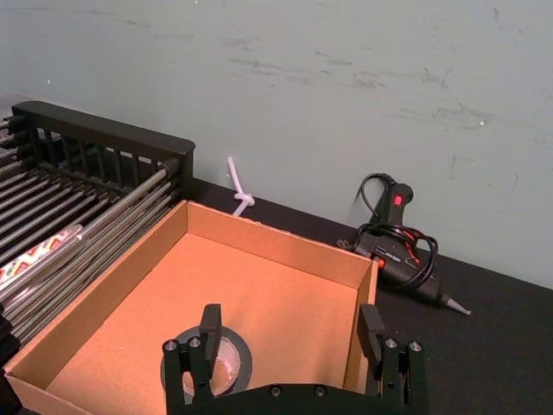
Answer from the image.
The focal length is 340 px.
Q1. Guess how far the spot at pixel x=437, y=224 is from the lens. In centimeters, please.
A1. 38.8

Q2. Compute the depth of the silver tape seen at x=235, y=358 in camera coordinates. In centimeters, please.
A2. 22.9

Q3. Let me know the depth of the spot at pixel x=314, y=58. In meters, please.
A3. 0.343

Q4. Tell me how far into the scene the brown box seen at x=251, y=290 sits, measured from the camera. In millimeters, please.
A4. 313

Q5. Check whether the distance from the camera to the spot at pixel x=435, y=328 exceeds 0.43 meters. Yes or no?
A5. No

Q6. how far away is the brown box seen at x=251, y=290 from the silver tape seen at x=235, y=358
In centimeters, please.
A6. 8.8

